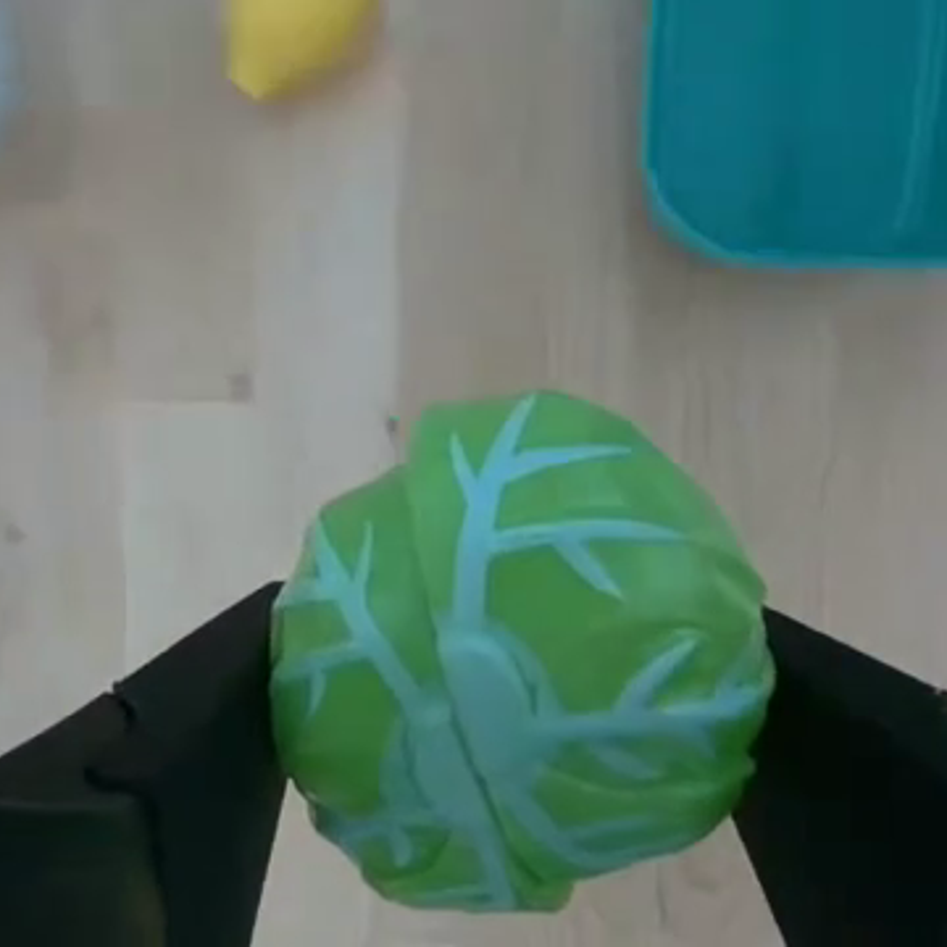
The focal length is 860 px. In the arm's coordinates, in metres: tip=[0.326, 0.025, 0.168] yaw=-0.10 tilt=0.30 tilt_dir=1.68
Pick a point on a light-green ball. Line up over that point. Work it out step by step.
Light-green ball: pixel (514, 653)
Going straight down, the gripper lands at: (507, 631)
Error right in the image ≈ -0.001 m
Error up in the image ≈ 0.007 m (measured parallel to the ground, though from here the point appears below the landing spot)
Image right, in the arm's axes = (cos(yaw), sin(yaw)) = (cos(-0.10), sin(-0.10)) = (0.995, -0.100)
Image up, in the arm's axes = (-sin(yaw), cos(yaw)) = (0.100, 0.995)
Move = error right × image right + error up × image up = -0.001 × (0.995, -0.100) + 0.007 × (0.100, 0.995) = (0.000, 0.007) m
New position = tip + move = (0.326, 0.025) + (0.000, 0.007) = (0.326, 0.032) m
Length of the move = √(0.000² + 0.007²) = 0.007 m
Lined up already (within 0.02 m)? 0.007 < 0.02, so yes
